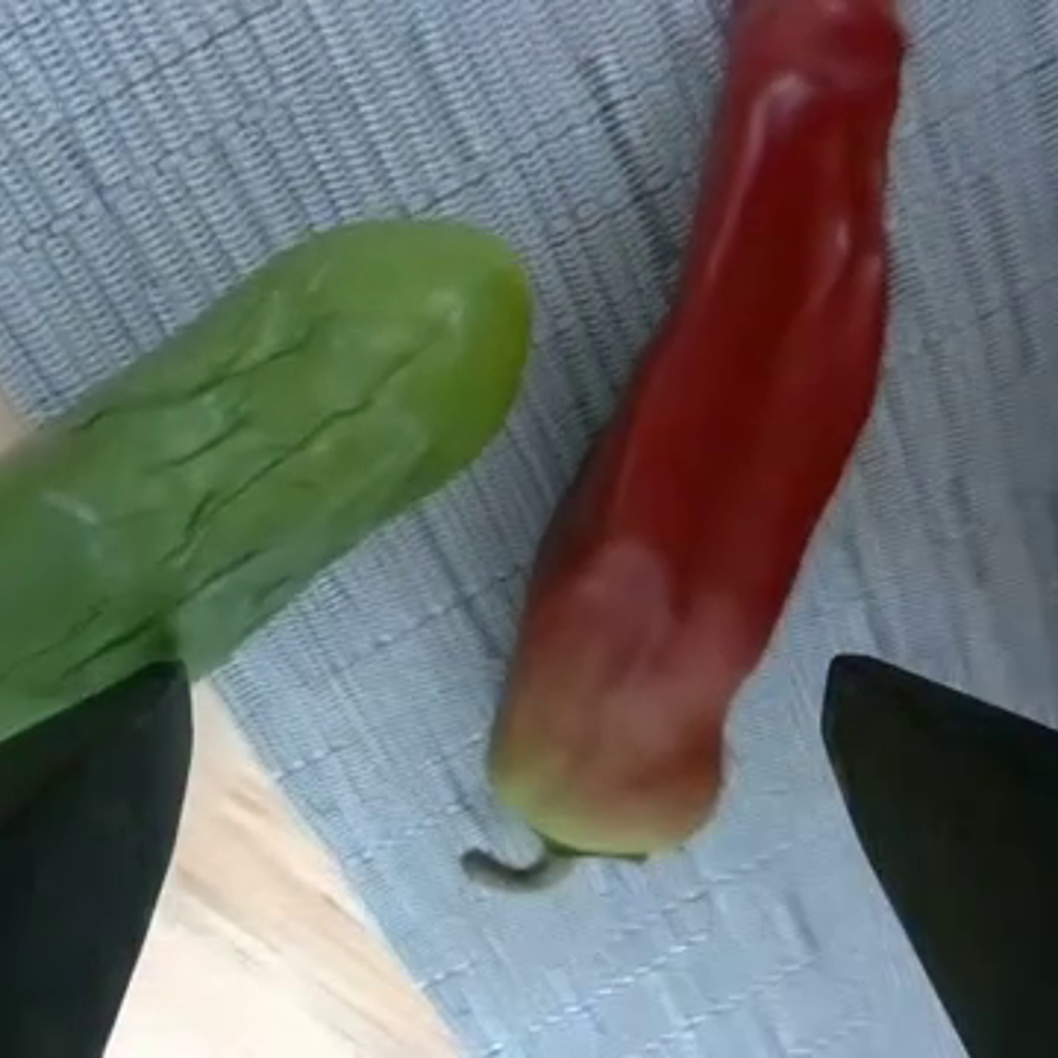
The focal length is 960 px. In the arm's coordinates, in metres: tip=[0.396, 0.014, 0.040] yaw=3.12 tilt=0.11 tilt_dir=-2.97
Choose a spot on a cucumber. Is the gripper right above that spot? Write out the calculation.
Cucumber: pixel (107, 545)
Where the gripper would land: (453, 569)
Gap right in the image ~ -0.044 m
Gap up in the image ~ 0.018 m
Image right, in the arm's axes = (cos(yaw), sin(yaw)) = (cos(3.12), sin(3.12)) = (-1.000, 0.022)
Image up, in the arm's axes = (-sin(yaw), cos(yaw)) = (-0.022, -1.000)
Move = gap right * image right + gap up * image up = -0.044 * (-1.000, 0.022) + 0.018 * (-0.022, -1.000) = (0.044, -0.019) m
Goal = tip + move = (0.396, 0.014) + (0.044, -0.019) = (0.440, -0.005) m
Length of the move = sqrt(0.044**2 + (-0.019)**2) = 0.048 m
Lined up (within 0.02 m)? 0.048 >= 0.02, so no
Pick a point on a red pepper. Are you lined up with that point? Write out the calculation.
Red pepper: pixel (721, 442)
Where the gripper would land: (453, 569)
Gap right in the image ~ 0.032 m
Gap up in the image ~ 0.025 m
Image right, in the arm's axes = (cos(yaw), sin(yaw)) = (cos(3.12), sin(3.12)) = (-1.000, 0.022)
Image up, in the arm's axes = (-sin(yaw), cos(yaw)) = (-0.022, -1.000)
Move = gap right * image right + gap up * image up = 0.032 * (-1.000, 0.022) + 0.025 * (-0.022, -1.000) = (-0.033, -0.024) m
Goal = tip + move = (0.396, 0.014) + (-0.033, -0.024) = (0.363, -0.010) m
Length of the move = sqrt((-0.033)**2 + (-0.024)**2) = 0.041 m
Lined up (within 0.02 m)? 0.041 >= 0.02, so no
